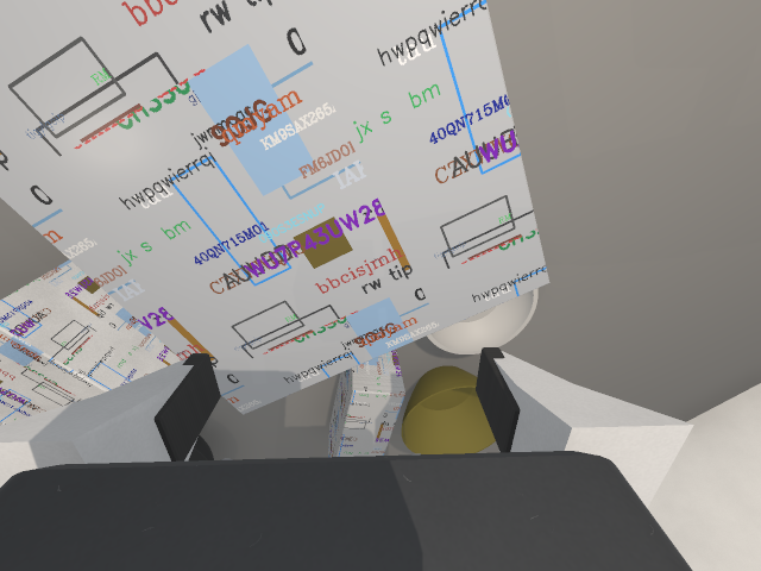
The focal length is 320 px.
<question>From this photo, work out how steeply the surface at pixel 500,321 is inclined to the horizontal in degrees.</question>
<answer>46</answer>
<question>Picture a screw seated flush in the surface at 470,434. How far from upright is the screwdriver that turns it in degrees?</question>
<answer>66</answer>
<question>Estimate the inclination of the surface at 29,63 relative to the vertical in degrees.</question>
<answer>90</answer>
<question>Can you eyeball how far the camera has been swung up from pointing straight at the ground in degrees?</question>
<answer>30</answer>
